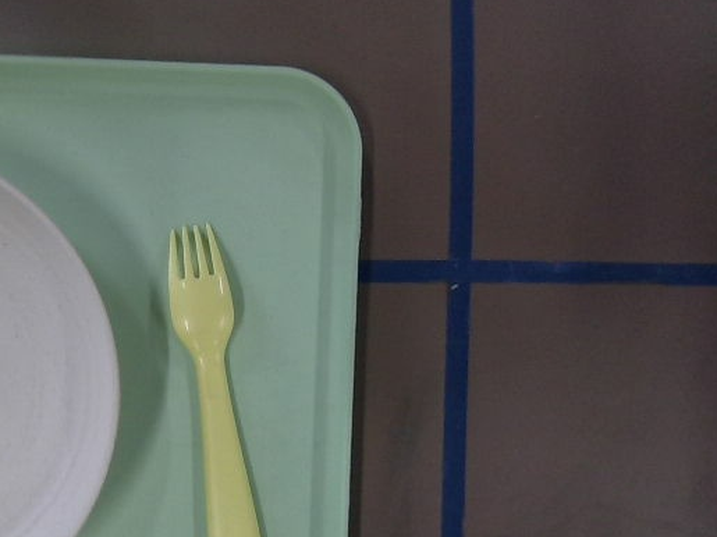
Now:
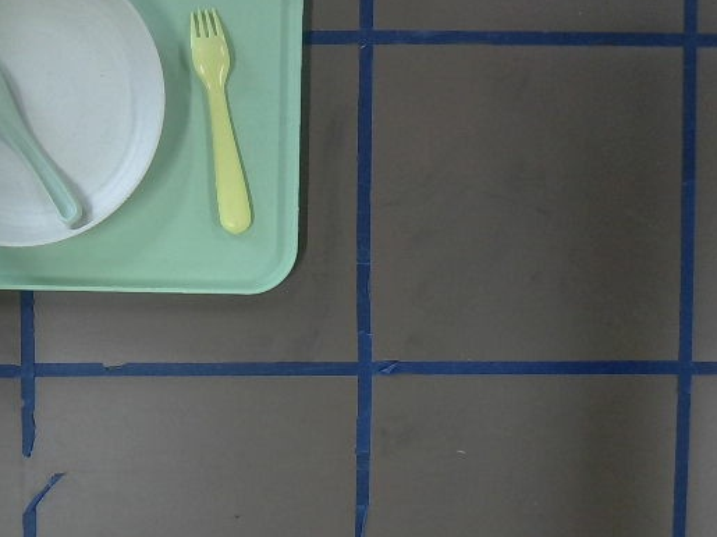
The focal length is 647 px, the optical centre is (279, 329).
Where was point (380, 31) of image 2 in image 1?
[483, 262]
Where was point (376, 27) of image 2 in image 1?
[476, 256]
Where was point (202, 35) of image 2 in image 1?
[188, 269]
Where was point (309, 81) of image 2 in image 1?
[365, 342]
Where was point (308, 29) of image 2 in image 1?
[365, 259]
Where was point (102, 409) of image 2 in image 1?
out of view
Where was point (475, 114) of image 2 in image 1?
[635, 396]
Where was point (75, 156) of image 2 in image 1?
out of view
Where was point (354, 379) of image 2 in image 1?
out of view
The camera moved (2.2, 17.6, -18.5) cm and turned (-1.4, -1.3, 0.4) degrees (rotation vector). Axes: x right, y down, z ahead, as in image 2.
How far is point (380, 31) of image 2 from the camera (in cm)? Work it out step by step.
In image 1: (483, 262)
Lens distortion: small
Corrected for the turn = (483, 262) rotated by (1.4, 1.3, -0.4) degrees = (499, 244)
Disparity in y = 244 − 31 = 213 px
Pixels from centre = 244 − 329 = -85 px
Depth = (focal length × move down − pixels from centre × move ahead) ÷ disparity = (647 × 17.6 − (-85) × (-18.5)) ÷ 213 = (11387.2 − 1572.5) ÷ 213 = 9814.7 ÷ 213 = 46.1 cm
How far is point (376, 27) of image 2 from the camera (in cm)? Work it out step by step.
In image 1: (476, 256)
Lens distortion: small
Corrected for the turn = (476, 256) rotated by (1.4, 1.3, -0.4) degrees = (492, 238)
Disparity in y = 238 − 27 = 211 px
Pixels from centre = 238 − 329 = -91 px
Depth = (focal length × move down − pixels from centre × move ahead) ÷ disparity = (647 × 17.6 − (-91) × (-18.5)) ÷ 211 = (11387.2 − 1683.5) ÷ 211 = 9703.7 ÷ 211 = 46.0 cm
